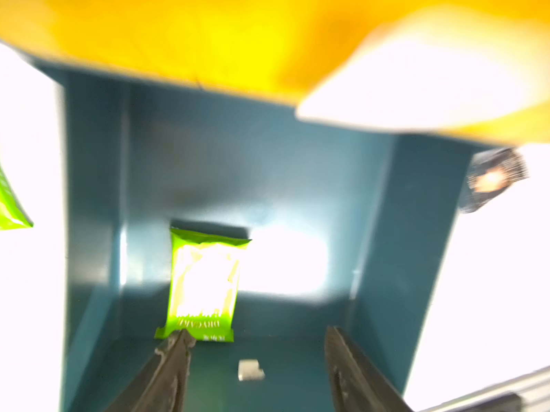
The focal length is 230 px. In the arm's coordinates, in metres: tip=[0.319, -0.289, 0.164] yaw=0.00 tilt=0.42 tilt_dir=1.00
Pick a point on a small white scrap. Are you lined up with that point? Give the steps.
Small white scrap: at (256, 375)
Where the gripper would land: (224, 271)
Error right in the image ≈ 0.018 m
Error up in the image ≈ -0.063 m
Image right, in the arm's axes = (cos(yaw), sin(yaw)) = (cos(0.00), sin(0.00)) = (1.000, 0.000)
Image up, in the arm's axes = (-sin(yaw), cos(yaw)) = (0.000, 1.000)
Move = error right × image right + error up × image up = 0.018 × (1.000, 0.000) + (-0.063) × (0.000, 1.000) = (0.018, -0.063) m
Target = tip + move = (0.319, -0.289) + (0.018, -0.063) = (0.337, -0.352) m
Distance to move = √(0.018² + (-0.063)²) = 0.066 m
Lined up (within 0.02 m)? 0.066 ≥ 0.02, so no
